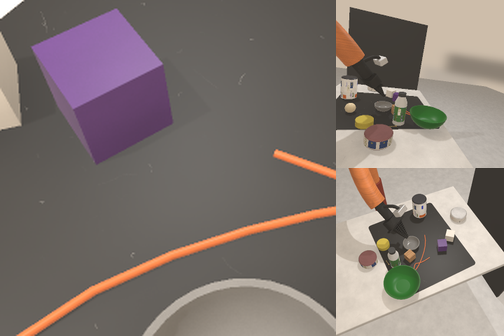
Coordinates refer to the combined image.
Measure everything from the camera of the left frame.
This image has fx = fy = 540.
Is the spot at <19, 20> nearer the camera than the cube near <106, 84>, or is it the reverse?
The cube near <106, 84> sits closer.
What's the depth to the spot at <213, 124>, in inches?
The spot at <213, 124> sits about 10.4 inches away.
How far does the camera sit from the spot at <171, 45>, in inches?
Somewhere near 11.6 inches.
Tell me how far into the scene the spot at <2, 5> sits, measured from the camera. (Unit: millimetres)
The spot at <2, 5> sits about 327 millimetres away.
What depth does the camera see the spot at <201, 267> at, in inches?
Looks like 8.9 inches.
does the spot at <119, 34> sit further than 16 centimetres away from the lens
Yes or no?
yes
